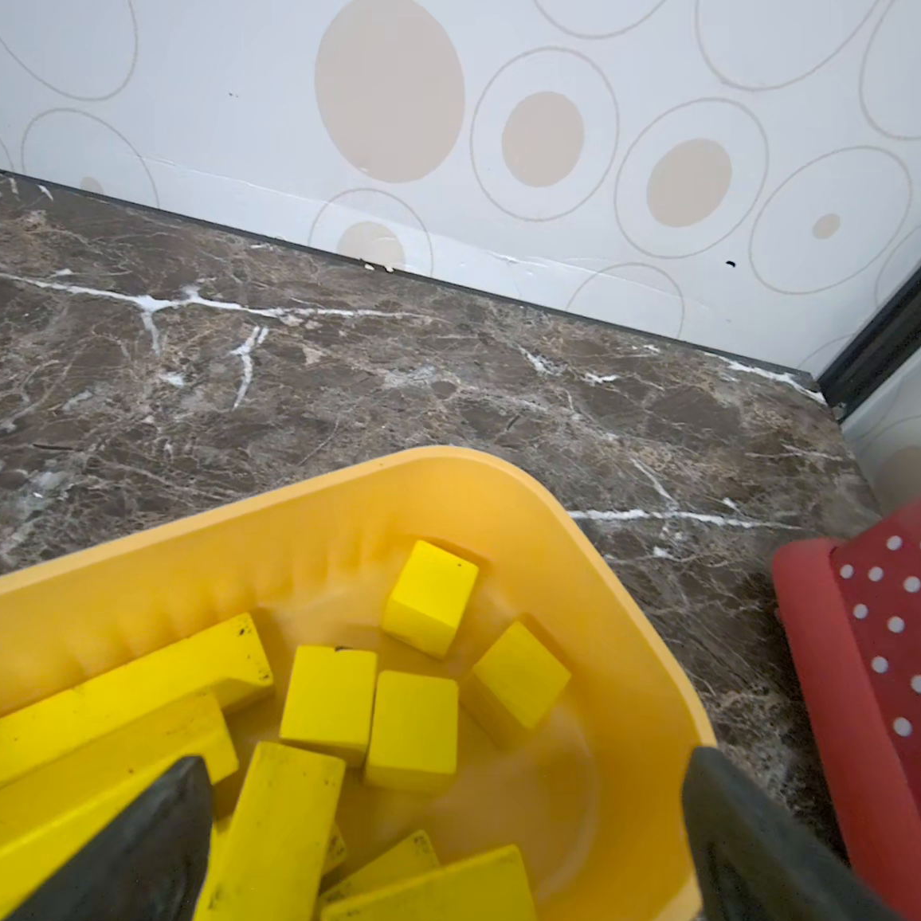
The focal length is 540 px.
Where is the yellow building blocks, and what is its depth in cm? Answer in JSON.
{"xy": [331, 703], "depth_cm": 18.8}
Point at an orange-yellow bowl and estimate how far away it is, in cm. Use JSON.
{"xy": [180, 539], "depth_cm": 18.1}
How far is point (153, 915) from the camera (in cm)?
8.1
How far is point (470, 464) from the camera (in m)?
0.23
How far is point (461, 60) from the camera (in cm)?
35.8
